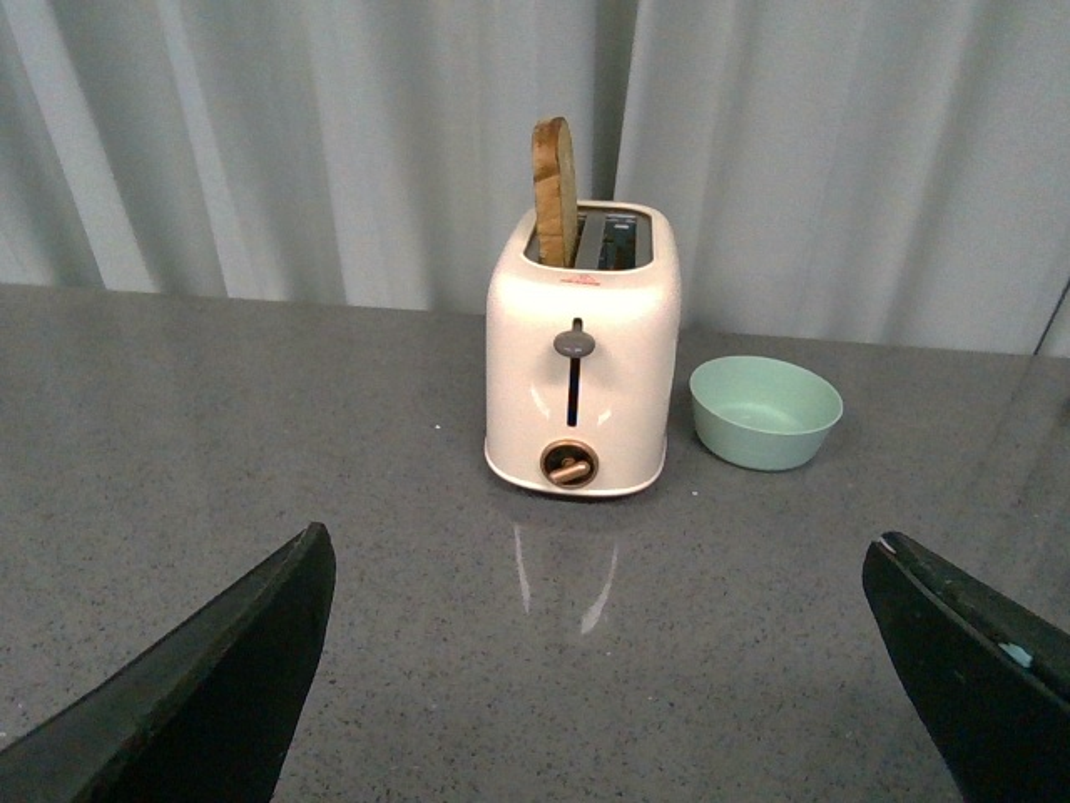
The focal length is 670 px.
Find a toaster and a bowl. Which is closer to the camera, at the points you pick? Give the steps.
Toaster: pixel (580, 338), depth ≈ 39.2 cm
Bowl: pixel (766, 414), depth ≈ 58.6 cm
Depths: 39.2 < 58.6
Closer: toaster
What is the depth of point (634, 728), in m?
0.331
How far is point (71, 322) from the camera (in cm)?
74.8
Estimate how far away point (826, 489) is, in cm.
50.2
